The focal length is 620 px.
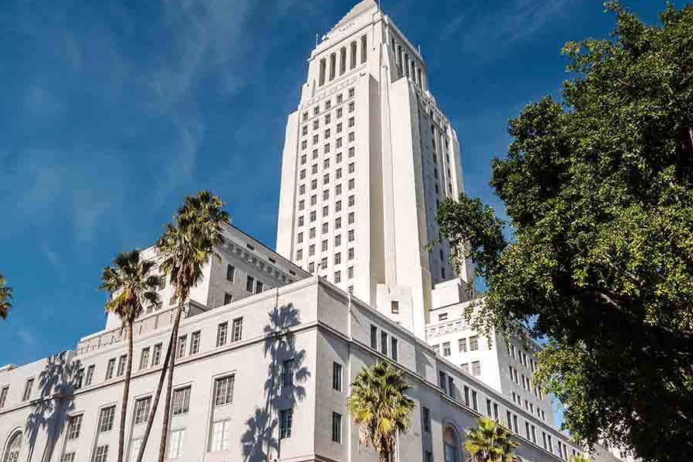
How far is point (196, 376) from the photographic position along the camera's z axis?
41274 millimetres

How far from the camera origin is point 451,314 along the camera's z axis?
248ft

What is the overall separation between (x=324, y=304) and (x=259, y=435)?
876 centimetres

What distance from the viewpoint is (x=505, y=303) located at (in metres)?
22.4

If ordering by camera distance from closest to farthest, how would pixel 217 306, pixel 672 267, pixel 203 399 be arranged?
1. pixel 672 267
2. pixel 203 399
3. pixel 217 306

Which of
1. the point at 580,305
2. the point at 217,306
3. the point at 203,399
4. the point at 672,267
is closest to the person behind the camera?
the point at 672,267

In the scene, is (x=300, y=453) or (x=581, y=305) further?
(x=300, y=453)

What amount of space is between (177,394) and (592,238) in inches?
1239

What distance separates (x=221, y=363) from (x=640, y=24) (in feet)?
98.8

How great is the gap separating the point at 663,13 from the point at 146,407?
37.9 m

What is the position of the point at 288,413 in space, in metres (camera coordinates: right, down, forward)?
(-3.36, 10.52, 35.18)

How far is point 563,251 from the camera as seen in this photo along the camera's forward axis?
20326mm

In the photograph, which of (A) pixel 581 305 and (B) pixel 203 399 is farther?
(B) pixel 203 399

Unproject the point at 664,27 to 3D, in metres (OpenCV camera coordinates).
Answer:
(10.47, -6.70, 22.10)

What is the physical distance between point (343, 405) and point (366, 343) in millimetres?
5745

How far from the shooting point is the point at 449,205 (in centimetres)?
2476

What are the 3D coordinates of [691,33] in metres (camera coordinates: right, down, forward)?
(9.60, -5.52, 18.76)

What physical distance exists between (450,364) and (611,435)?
24258 mm

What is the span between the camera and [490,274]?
2414cm

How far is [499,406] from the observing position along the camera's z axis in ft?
182

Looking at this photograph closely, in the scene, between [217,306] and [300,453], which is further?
[217,306]

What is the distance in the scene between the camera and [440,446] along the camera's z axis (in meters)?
43.5

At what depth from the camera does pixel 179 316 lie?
3328cm
